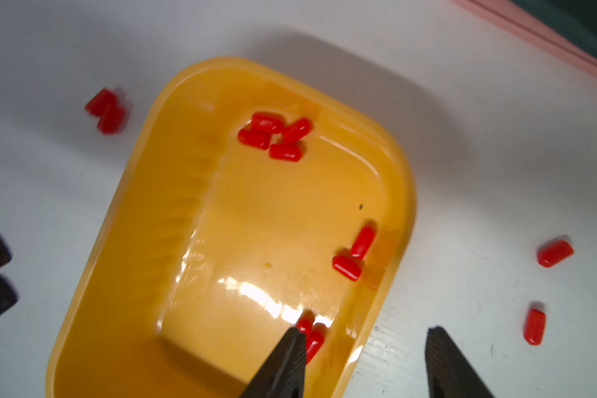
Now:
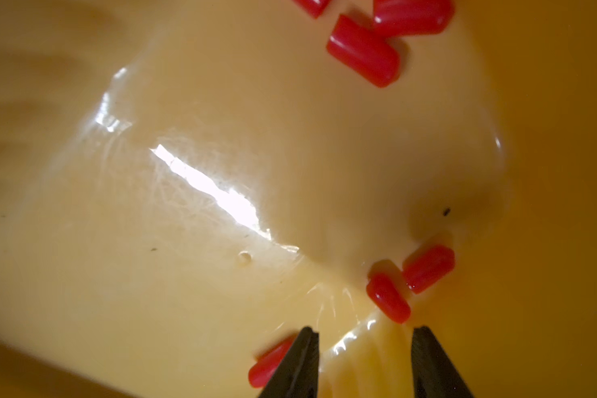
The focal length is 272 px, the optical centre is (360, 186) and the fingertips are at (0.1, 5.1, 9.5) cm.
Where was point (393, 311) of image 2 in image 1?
[352, 275]
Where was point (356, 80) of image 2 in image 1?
[286, 164]
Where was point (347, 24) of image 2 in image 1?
[275, 146]
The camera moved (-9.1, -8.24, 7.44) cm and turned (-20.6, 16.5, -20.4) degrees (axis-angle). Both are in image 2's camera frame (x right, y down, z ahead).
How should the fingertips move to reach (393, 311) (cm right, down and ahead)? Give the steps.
Match in image 1: (352, 275)
Lens distortion: small
With the camera's turn undone = (352, 275) rotated by (20.6, -16.5, 20.4) degrees = (260, 155)
Parallax in y = 155 - 311 = -156 px
Pixels from centre = 155 - 186 = -31 px
Depth = (focal length * move down - pixels from centre * move ahead) / parallax = (272 * (-8.24) - (-31) * 7.44) / (-156) = (-2241.28 - (-230.64)) / (-156) = -2010.64 / (-156) = 12.9 cm
Right of the camera ≈ 1.6 cm
Down from the camera ≈ 5.5 cm
From the fingertips = (right, down, depth) - fingertips = (1.6, 5.5, 12.9) - (0.1, 5.1, 9.5) = (1.5, 0.4, 3.4) cm
Would the fingertips close on that exact spot? no
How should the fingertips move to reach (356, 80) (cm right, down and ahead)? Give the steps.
Match in image 1: (286, 164)
Lens distortion: small
With the camera's turn undone = (286, 164) rotated by (20.6, -16.5, 20.4) degrees = (213, -1)
Parallax in x = 213 - 356 = -143 px
Pixels from centre = 213 - 360 = -147 px
Depth = (focal length * move right - pixels from centre * move ahead) / parallax = (272 * (-9.1) - (-147) * 7.44) / (-143) = (-2475.2 - (-1093.68)) / (-143) = -1381.52 / (-143) = 9.7 cm
Right of the camera ≈ -0.1 cm
Down from the camera ≈ -3.5 cm
From the fingertips = (right, down, depth) - fingertips = (-0.1, -3.5, 9.7) - (0.1, 5.1, 9.5) = (-0.2, -8.6, 0.2) cm
Would the fingertips close on that exact spot? no
